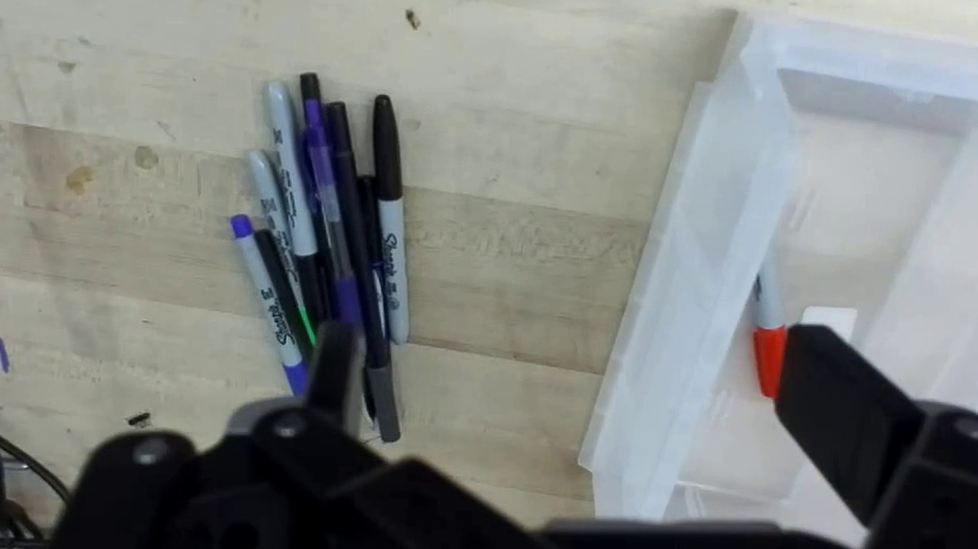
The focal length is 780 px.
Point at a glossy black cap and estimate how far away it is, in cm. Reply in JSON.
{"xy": [386, 125], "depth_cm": 36.4}
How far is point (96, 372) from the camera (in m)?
0.465
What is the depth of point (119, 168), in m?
0.400
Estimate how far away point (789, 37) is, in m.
0.285
